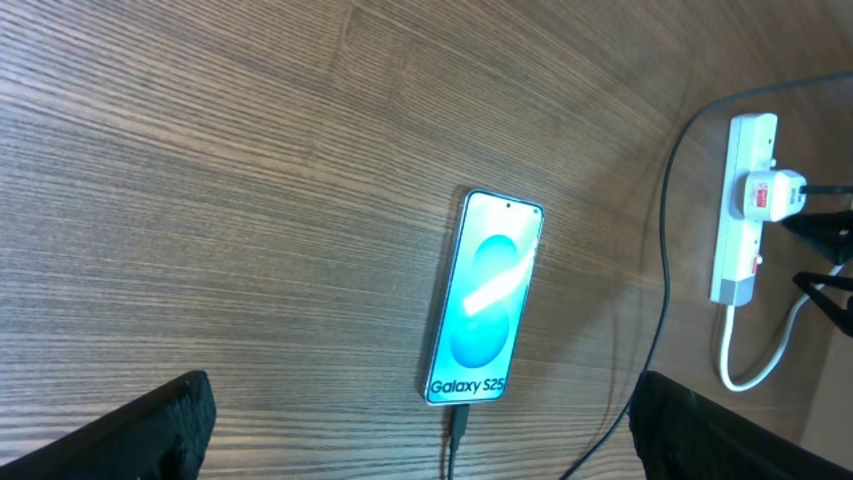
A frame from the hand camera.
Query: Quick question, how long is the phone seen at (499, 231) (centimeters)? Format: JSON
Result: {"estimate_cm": 14.5}
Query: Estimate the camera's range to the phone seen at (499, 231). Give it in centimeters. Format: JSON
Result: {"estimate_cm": 29.1}
